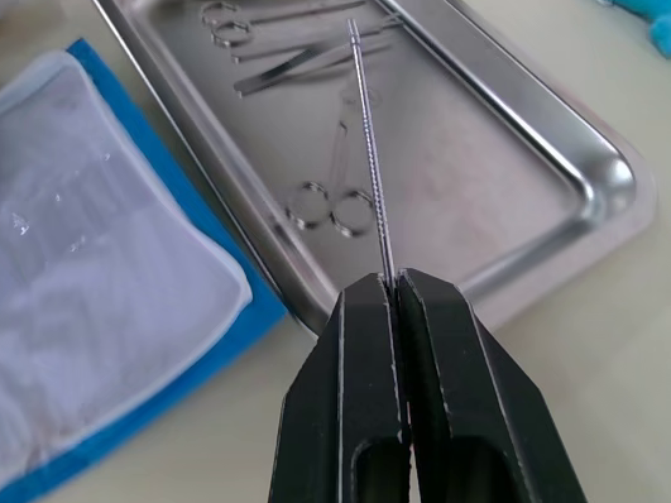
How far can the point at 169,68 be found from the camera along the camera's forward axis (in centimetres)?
27.5

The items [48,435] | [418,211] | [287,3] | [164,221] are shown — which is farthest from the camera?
[287,3]

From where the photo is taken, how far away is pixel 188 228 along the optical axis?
203mm

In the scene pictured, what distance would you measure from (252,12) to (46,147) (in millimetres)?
167

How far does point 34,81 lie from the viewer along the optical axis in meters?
0.238

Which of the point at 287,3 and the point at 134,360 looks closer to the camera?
the point at 134,360

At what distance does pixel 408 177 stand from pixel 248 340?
0.425ft

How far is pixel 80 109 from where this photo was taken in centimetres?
22.2

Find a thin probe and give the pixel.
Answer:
[370, 148]

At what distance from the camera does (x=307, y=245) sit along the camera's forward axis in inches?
8.85

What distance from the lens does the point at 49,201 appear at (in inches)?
8.25

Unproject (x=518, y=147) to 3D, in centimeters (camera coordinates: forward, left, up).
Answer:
(28.4, -10.6, 6.0)

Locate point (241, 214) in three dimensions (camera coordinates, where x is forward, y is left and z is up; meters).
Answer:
(0.225, 0.042, 0.017)

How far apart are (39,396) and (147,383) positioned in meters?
0.037

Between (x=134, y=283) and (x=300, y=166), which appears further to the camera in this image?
(x=300, y=166)

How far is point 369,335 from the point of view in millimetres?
69

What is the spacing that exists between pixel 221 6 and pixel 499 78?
0.180 metres

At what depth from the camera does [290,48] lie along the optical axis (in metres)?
0.304
